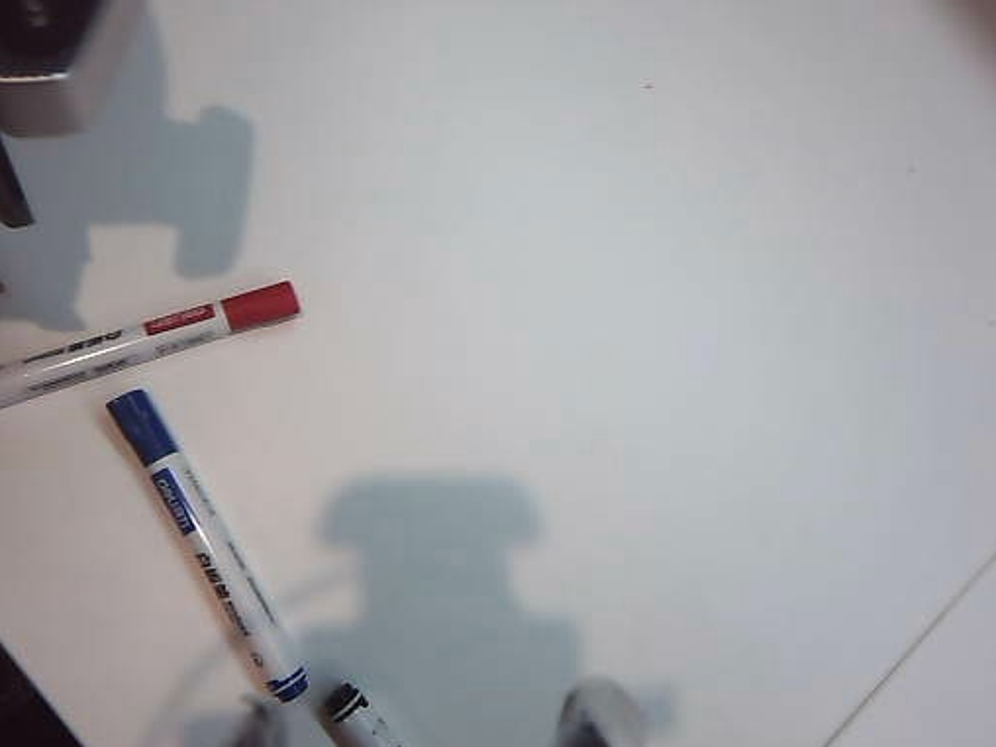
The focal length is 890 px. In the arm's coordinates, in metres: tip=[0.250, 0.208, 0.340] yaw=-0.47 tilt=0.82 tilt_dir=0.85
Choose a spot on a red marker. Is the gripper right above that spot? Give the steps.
Red marker: at (87, 359)
Going straight down, the gripper lands at: (312, 599)
Offset right in the picture ~ -0.099 m
Offset up in the picture ~ 0.096 m
Picture right, in the arm's axes = (cos(yaw), sin(yaw)) = (cos(-0.47), sin(-0.47)) = (0.892, -0.453)
Picture up, in the arm's axes = (-sin(yaw), cos(yaw)) = (0.453, 0.892)
Move = offset right * picture right + offset up * picture up = -0.099 * (0.892, -0.453) + 0.096 * (0.453, 0.892) = (-0.045, 0.130) m
Target = tip + move = (0.250, 0.208) + (-0.045, 0.130) = (0.205, 0.338) m
Distance to move = sqrt((-0.045)**2 + 0.130**2) = 0.138 m
Lined up (within 0.02 m)? 0.138 >= 0.02, so no
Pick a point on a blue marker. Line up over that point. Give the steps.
Blue marker: at (248, 610)
Going straight down, the gripper lands at: (312, 599)
Offset right in the picture ~ -0.027 m
Offset up in the picture ~ -0.005 m
Picture right, in the arm's axes = (cos(yaw), sin(yaw)) = (cos(-0.47), sin(-0.47)) = (0.892, -0.453)
Picture up, in the arm's axes = (-sin(yaw), cos(yaw)) = (0.453, 0.892)
Move = offset right * picture right + offset up * picture up = -0.027 * (0.892, -0.453) + (-0.005) * (0.453, 0.892) = (-0.026, 0.008) m
Target = tip + move = (0.250, 0.208) + (-0.026, 0.008) = (0.224, 0.216) m
Distance to move = sqrt((-0.026)**2 + 0.008**2) = 0.027 m
Lined up before the move (within 0.02 m)? 0.027 >= 0.02, so no
